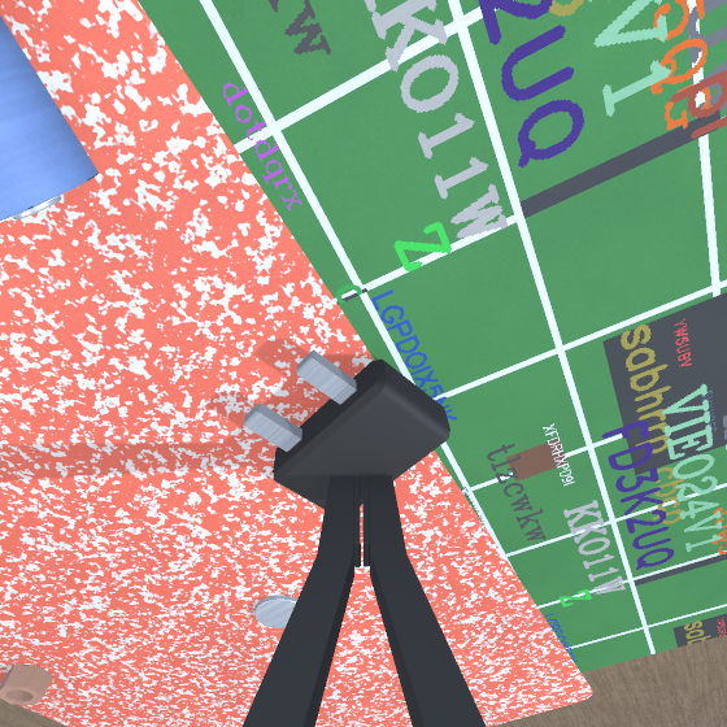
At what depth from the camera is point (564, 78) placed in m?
0.10

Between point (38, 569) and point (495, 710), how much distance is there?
0.740 feet

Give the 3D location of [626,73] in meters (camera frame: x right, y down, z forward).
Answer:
(0.052, -0.058, 0.098)

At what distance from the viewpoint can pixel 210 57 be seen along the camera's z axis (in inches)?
3.68

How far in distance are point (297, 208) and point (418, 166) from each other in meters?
0.03

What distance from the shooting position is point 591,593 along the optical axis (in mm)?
200

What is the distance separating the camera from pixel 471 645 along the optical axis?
21.8 centimetres

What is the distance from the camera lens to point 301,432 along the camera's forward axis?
0.448 ft

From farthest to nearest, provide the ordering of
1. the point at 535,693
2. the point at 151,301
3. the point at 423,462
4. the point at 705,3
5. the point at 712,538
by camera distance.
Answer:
the point at 535,693, the point at 712,538, the point at 423,462, the point at 151,301, the point at 705,3

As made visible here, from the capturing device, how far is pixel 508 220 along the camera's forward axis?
0.11 m

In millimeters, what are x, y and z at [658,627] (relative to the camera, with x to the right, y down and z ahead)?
(129, 116, 218)

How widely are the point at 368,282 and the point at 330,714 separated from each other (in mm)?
234

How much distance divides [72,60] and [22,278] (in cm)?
5.0

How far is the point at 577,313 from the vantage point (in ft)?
0.42

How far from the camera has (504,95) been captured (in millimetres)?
99

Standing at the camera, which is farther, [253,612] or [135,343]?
[253,612]

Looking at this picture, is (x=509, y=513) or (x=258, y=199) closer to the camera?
(x=258, y=199)
